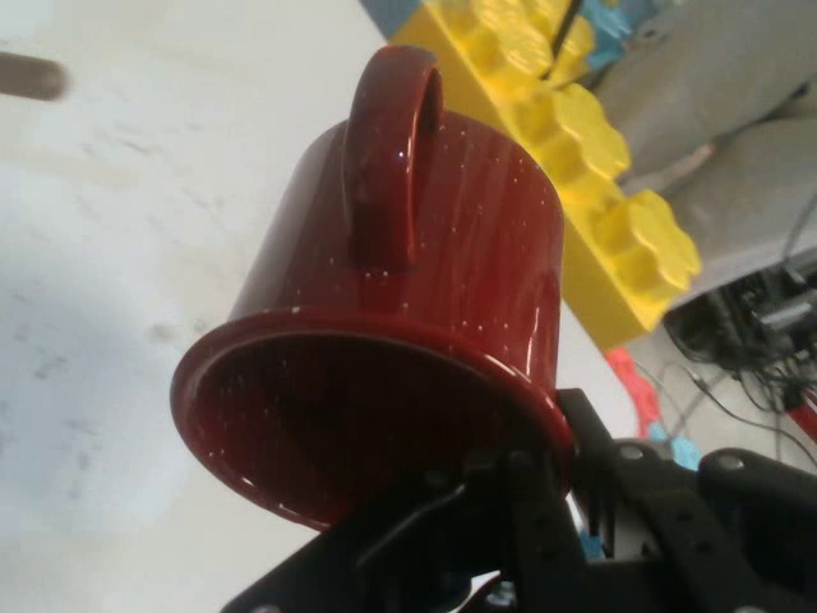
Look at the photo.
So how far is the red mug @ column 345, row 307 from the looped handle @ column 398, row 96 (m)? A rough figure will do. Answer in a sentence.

As the crow flies, the red mug @ column 345, row 307 to the looped handle @ column 398, row 96 is 0.04 m.

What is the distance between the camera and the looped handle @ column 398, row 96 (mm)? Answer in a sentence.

Looking through the camera, the looped handle @ column 398, row 96 is about 141 mm away.

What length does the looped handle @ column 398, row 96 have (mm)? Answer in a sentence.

Based on the photo, the length of the looped handle @ column 398, row 96 is estimated at 46 mm.

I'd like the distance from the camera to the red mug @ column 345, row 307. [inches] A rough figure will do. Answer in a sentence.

From the lens, the red mug @ column 345, row 307 is about 6 in away.

